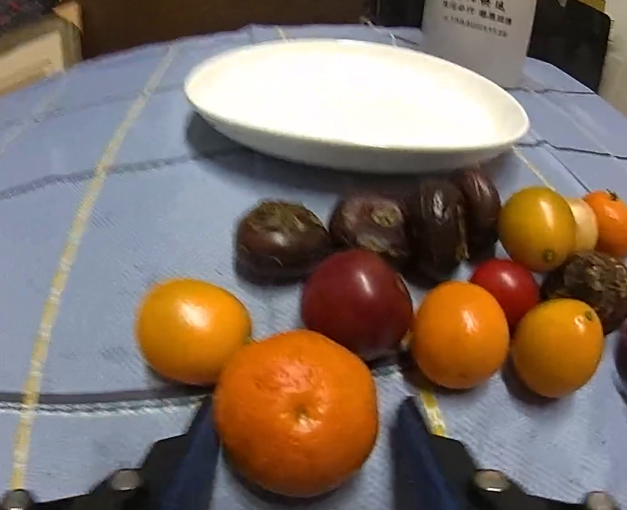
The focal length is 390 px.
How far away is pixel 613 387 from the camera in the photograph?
0.423ft

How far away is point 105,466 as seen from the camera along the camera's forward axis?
104 mm

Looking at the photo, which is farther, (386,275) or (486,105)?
(486,105)

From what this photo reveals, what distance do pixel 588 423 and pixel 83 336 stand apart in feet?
0.712

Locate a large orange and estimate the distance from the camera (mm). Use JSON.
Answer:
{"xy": [296, 412], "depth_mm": 87}

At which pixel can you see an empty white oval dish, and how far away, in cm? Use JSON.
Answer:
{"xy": [376, 163], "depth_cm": 19.4}

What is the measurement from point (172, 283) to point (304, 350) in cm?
5.5

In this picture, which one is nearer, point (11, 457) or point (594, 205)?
point (11, 457)

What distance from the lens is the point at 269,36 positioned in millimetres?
507

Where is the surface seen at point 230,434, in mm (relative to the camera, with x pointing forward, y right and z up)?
(89, -21, -45)

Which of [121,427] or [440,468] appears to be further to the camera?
[121,427]

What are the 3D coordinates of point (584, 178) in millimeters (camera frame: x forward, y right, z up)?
(263, 225, 73)

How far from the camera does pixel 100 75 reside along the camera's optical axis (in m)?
0.422

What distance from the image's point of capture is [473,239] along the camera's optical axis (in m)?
0.170

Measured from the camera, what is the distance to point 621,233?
0.552ft

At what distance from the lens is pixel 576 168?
0.902 ft

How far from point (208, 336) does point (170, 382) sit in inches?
1.35

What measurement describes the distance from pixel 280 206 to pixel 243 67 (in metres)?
0.219

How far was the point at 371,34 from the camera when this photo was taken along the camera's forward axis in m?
0.531
